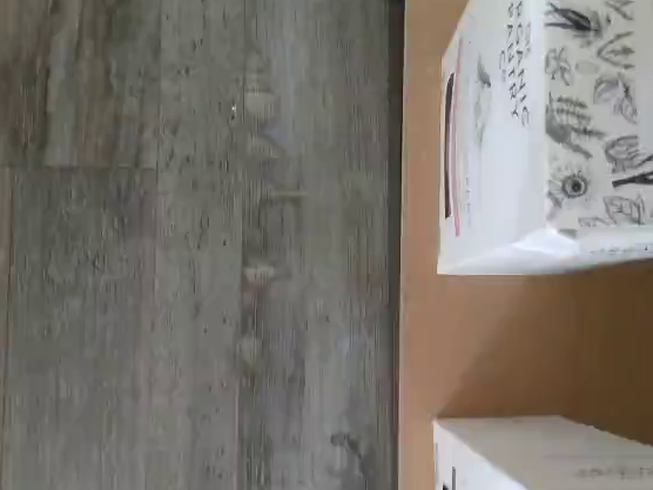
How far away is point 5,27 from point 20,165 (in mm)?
91

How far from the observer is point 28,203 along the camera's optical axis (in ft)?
1.475

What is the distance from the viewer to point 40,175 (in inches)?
17.78

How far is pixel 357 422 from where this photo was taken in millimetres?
439

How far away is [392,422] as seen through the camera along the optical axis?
1.440 feet

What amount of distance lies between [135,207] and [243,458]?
0.171 meters

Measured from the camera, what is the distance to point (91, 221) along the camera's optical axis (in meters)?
0.449

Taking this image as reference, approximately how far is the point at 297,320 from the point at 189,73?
0.569 ft

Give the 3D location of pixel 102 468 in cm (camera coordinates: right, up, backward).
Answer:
(-13.6, -13.6, -43.3)

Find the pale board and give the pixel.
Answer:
[504, 343]

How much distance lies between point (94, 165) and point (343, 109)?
16.3 cm

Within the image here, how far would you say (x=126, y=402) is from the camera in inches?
17.21

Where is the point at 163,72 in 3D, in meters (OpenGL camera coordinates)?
(-0.105, 0.111, -0.459)

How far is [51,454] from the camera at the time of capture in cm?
43.3

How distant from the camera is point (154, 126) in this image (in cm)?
45.6
